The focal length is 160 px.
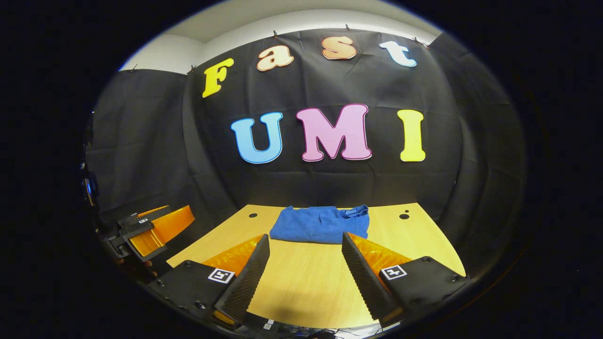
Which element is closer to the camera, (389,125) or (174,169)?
(389,125)

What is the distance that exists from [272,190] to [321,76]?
0.80 metres

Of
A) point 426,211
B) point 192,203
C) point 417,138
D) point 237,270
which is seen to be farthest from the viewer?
point 192,203

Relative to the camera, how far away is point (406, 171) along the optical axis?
67.1cm

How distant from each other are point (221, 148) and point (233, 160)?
0.12 meters

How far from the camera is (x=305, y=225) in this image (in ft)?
2.29

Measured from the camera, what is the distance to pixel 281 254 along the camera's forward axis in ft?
1.65

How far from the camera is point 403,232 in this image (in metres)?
0.51

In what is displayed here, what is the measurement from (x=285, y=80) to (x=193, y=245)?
1066mm

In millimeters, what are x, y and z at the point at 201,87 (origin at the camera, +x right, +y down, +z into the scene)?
(-670, -642, 666)

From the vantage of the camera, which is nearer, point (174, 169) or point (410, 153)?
point (410, 153)

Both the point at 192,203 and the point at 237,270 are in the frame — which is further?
the point at 192,203

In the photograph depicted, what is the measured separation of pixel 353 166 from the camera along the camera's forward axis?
2.432ft

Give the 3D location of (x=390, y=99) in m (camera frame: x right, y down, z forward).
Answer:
(0.451, -0.433, 0.591)

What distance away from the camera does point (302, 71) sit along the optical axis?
0.64 m

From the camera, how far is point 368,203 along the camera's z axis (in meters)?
0.80

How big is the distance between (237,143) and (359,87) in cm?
76.5

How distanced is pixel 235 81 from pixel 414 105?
3.456ft

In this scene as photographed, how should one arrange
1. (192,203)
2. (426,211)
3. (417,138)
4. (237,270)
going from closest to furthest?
(237,270) → (417,138) → (426,211) → (192,203)

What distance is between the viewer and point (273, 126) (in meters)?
0.76

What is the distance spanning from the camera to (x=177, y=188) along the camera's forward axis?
79.4cm

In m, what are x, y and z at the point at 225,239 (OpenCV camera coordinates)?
(-0.362, 0.354, 0.577)

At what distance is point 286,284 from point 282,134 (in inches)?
29.75
